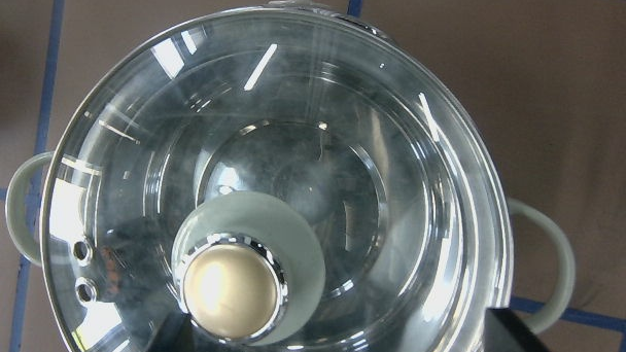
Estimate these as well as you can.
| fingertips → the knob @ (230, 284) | 4.5 cm |
